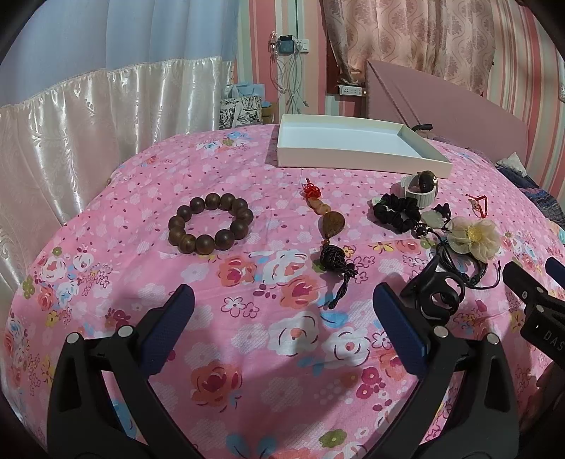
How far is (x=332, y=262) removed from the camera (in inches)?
7.03

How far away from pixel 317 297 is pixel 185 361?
0.370 ft

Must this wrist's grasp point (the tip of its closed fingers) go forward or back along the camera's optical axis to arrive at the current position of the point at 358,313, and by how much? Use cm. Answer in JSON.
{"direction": "forward", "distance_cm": 2.0}

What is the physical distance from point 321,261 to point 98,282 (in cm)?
23.2

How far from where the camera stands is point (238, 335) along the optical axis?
142 millimetres

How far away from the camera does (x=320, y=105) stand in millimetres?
1204

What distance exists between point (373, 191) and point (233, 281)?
222 millimetres

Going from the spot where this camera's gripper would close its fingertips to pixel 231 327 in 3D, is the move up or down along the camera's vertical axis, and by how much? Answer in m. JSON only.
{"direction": "down", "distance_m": 0.041}

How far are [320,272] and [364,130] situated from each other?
46.7 cm

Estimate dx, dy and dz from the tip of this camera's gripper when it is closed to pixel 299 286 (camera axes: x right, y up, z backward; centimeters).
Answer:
(1.5, -1.6, -4.4)

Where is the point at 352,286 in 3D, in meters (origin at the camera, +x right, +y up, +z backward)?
(0.059, -0.051, -0.171)

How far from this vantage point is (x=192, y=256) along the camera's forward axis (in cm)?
20.1

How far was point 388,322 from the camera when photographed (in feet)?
0.283

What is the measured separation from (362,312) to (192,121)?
0.797 m

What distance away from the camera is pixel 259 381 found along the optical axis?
0.378 feet

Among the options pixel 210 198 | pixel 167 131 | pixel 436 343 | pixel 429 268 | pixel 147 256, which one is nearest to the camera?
pixel 436 343

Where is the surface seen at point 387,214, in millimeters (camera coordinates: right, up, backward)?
(117, 12, -223)

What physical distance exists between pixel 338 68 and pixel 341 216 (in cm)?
126.3

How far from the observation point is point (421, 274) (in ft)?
0.445

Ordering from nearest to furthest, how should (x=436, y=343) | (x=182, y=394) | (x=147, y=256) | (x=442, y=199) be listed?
1. (x=436, y=343)
2. (x=182, y=394)
3. (x=147, y=256)
4. (x=442, y=199)

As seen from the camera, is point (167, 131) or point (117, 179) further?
point (167, 131)

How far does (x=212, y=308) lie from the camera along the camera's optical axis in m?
0.159

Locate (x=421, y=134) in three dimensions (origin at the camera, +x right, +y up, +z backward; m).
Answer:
(0.871, 0.570, -1.071)

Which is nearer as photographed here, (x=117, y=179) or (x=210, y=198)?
(x=210, y=198)

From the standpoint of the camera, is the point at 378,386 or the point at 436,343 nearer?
the point at 436,343

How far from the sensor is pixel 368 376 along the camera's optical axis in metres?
0.112

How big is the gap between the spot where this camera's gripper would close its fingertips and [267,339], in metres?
0.047
